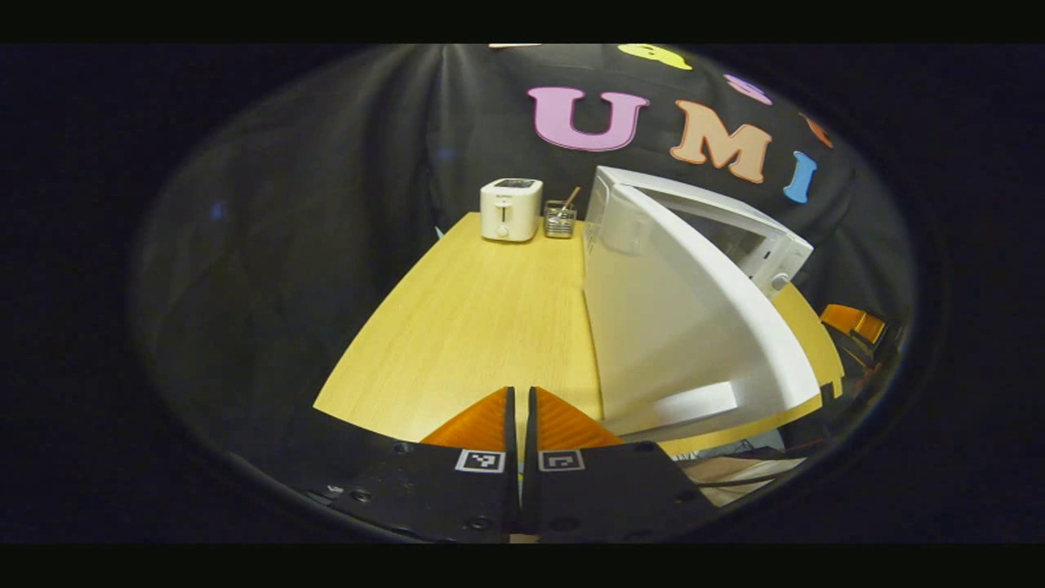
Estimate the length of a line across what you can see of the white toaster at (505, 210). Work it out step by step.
Real size ≈ 13.4 cm
Edges: (479, 210), (539, 210)
Size in the image = 539 - 479 = 60 px
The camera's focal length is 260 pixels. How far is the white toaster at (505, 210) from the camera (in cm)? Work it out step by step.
Depth = focal length · real size / size in the image = 260 · 13.4 / 60 = 58.1 cm
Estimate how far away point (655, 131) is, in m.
0.487
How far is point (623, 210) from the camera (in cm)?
27.7
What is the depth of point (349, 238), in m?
0.450
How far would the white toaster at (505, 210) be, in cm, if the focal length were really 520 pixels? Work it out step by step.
Depth = focal length · real size / size in the image = 520 · 13.4 / 60 = 116.1 cm
